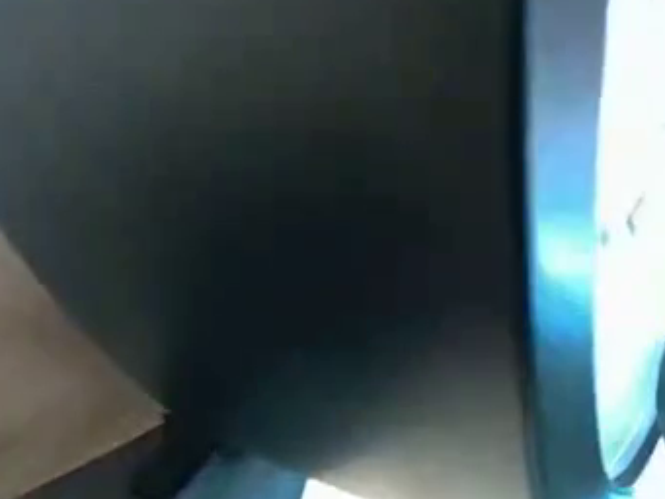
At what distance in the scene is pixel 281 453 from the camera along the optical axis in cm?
7.6

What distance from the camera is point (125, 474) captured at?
0.212 ft

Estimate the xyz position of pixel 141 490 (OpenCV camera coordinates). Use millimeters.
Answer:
(-17, 22, 61)

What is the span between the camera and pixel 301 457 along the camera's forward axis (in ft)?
0.25

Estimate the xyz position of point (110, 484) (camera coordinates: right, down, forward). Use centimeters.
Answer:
(-2.1, 2.2, 6.3)

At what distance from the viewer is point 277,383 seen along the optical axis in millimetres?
69

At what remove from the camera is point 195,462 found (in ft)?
0.22

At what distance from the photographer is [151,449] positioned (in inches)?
2.73

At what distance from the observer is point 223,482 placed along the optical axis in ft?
0.23

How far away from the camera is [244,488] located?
74mm

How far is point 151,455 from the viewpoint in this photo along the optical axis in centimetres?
6.8
